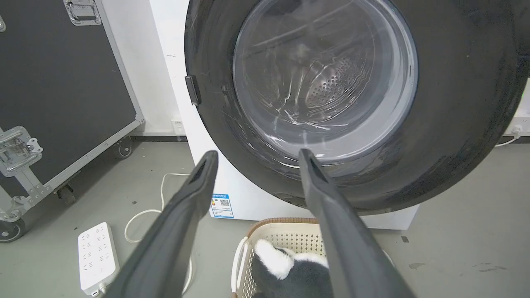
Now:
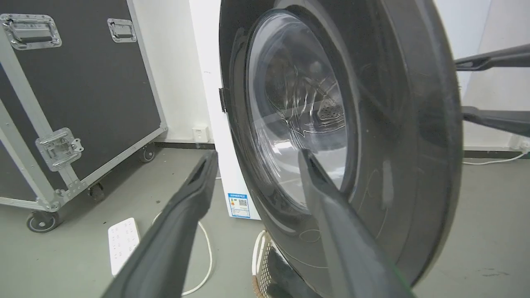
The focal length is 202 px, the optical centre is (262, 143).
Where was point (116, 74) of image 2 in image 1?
[78, 62]
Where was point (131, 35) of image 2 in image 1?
[94, 17]
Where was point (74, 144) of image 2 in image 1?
[30, 145]
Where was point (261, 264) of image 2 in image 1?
[243, 274]
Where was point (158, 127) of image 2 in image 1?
[134, 119]
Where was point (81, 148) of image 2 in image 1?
[40, 148]
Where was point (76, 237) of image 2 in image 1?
[44, 246]
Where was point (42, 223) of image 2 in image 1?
[5, 233]
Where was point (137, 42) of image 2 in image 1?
[102, 25]
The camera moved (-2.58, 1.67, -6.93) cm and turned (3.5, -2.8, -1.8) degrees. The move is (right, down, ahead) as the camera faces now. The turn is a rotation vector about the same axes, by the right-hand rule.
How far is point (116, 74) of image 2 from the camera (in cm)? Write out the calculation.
Same point in image 1: (78, 62)
Lens distortion: too large to triangulate
Depth ≈ 92.4 cm
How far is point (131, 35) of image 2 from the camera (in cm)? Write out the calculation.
Same point in image 1: (94, 17)
Lens distortion: too large to triangulate
Depth ≈ 99.1 cm
